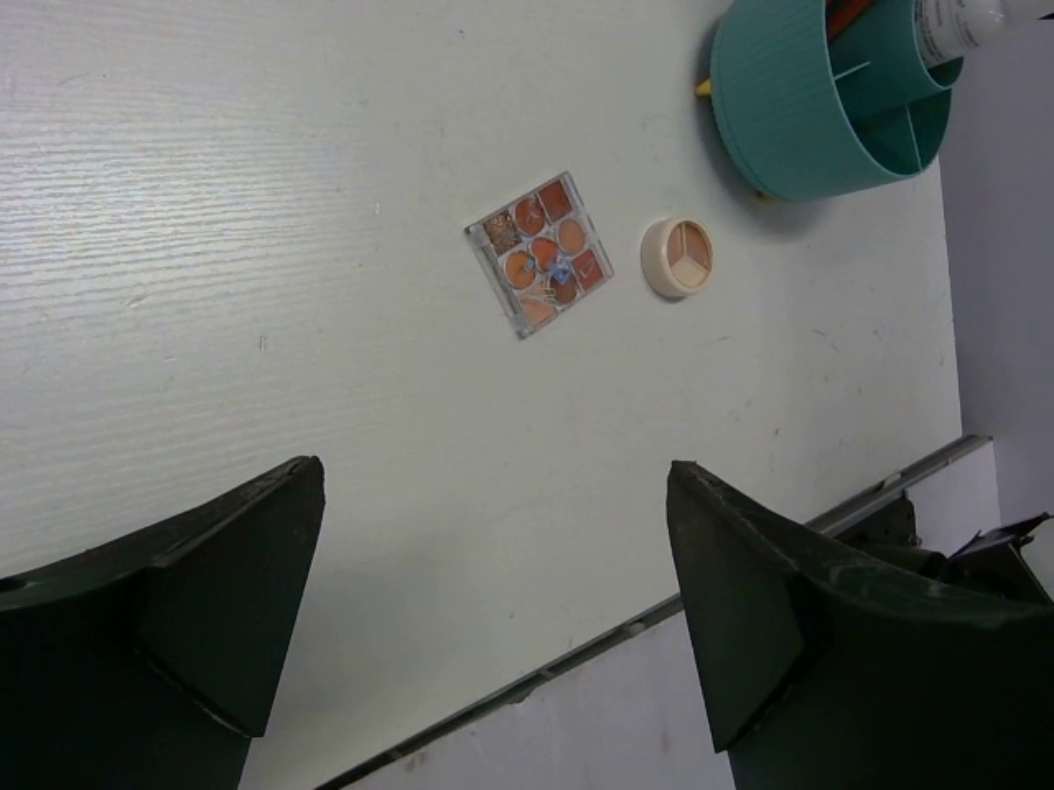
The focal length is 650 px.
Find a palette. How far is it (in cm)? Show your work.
Location: (539, 250)
Edges: (516, 201), (570, 306)
Size in pixels = √((570 − 516)² + (306 − 201)²) = 118 px
Physical size ≈ 6.4 cm
Distance from the camera = focal length × physical size ÷ size in pixels = 650 × 6.4 ÷ 118 = 35.3 cm
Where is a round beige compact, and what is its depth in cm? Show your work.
Location: (676, 247)
Edges: (676, 219), (676, 297)
Size in pixels = 297 − 219 = 78 px
Physical size ≈ 4.7 cm
Distance from the camera = focal length × physical size ÷ size in pixels = 650 × 4.7 ÷ 78 = 39.2 cm
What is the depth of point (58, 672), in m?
0.065
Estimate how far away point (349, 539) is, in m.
0.300
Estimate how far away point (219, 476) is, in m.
0.268
